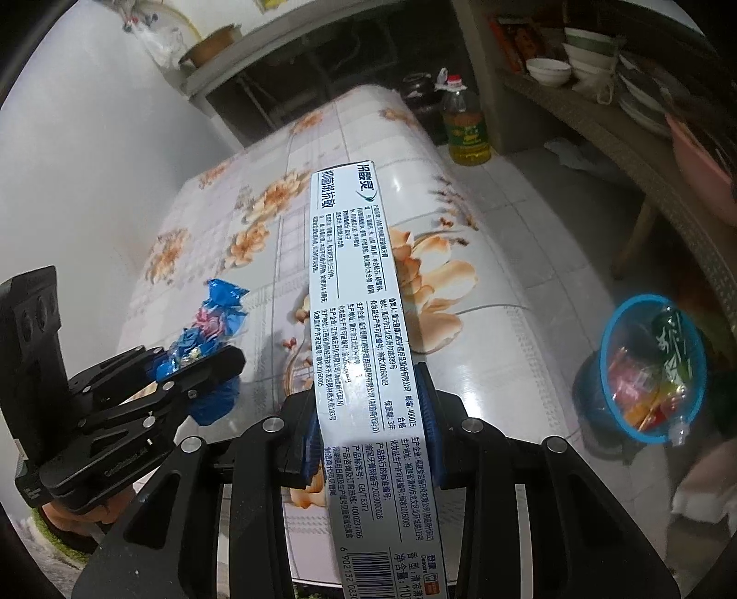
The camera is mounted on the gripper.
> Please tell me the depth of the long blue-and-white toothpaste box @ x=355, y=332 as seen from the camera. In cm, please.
9.5 cm
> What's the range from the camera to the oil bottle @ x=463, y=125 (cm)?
77.8 cm
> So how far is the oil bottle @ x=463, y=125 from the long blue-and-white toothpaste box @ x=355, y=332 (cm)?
95.8 cm
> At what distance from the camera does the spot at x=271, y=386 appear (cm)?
20.0 cm
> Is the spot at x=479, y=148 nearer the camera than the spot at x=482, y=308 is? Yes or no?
no
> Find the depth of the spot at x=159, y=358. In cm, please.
13.8 cm
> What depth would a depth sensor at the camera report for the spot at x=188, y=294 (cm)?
32.2 cm
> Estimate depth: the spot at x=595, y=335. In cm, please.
51.2 cm
